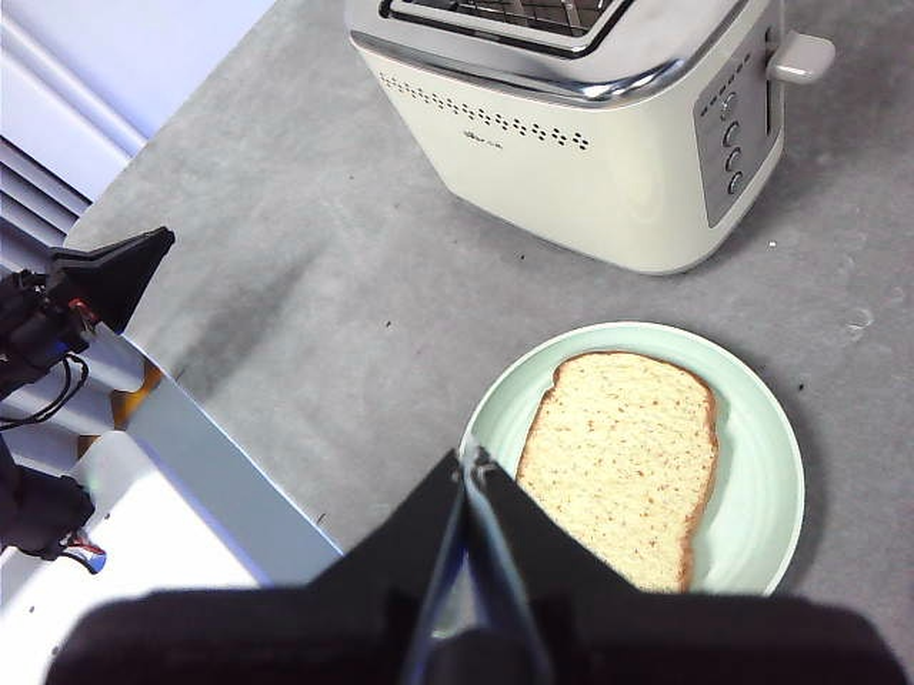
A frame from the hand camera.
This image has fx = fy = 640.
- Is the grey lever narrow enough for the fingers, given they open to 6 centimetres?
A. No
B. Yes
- B
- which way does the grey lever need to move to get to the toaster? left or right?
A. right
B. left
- B
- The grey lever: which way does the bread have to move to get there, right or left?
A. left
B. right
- B
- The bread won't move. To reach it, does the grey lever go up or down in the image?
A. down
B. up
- A
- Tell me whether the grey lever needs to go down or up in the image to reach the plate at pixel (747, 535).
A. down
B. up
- A
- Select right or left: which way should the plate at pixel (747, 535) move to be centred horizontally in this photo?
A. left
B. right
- A
